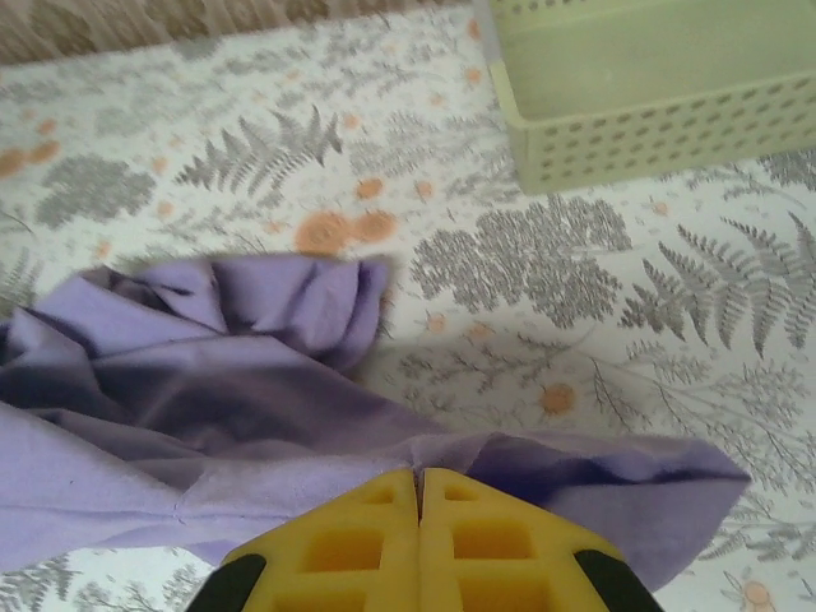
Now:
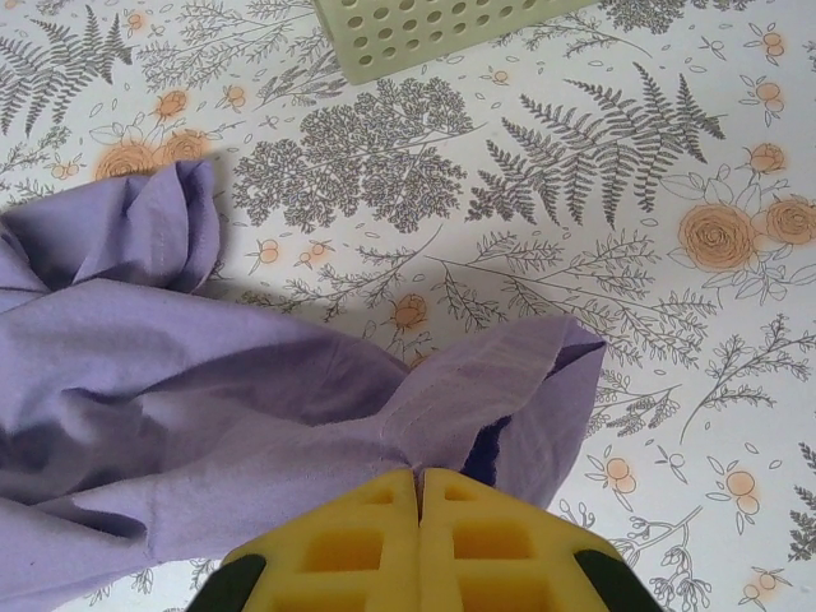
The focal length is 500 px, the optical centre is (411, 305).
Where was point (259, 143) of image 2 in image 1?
[438, 230]
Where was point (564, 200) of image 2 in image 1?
[713, 324]
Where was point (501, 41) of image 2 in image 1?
[663, 178]
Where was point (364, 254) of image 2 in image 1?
[521, 340]
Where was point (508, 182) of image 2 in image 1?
[660, 299]
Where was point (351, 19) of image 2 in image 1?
[546, 146]
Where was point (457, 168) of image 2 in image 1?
[613, 280]
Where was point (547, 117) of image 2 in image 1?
[702, 248]
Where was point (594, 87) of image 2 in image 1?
[749, 228]
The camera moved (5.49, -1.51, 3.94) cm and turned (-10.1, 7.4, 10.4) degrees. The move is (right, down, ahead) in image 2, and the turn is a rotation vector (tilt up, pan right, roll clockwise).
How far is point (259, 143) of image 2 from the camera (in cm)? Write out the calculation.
Match in image 1: (438, 230)
Lens distortion: small
Without the rotation = (438, 230) rotated by (10.1, -7.4, -10.4) degrees = (350, 139)
Parallax in x = 350 − 259 = 91 px
Pixels from centre = 350 − 411 = -61 px
Depth = (focal length × move right − pixels from centre × move ahead) / parallax = (500 × 5.49 − (-61) × 3.94) / 91 = (2745 − (-240.34)) / 91 = 2985.34 / 91 = 32.8 cm
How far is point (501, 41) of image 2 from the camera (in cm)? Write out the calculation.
Match in image 1: (663, 178)
Lens distortion: small
Without the rotation = (663, 178) rotated by (10.1, -7.4, -10.4) degrees = (566, 49)
Parallax in x = 566 − 501 = 65 px
Pixels from centre = 566 − 411 = 155 px
Depth = (focal length × move right − pixels from centre × move ahead) / parallax = (500 × 5.49 − 155 × 3.94) / 65 = (2745 − 610.7) / 65 = 2134.3 / 65 = 32.8 cm
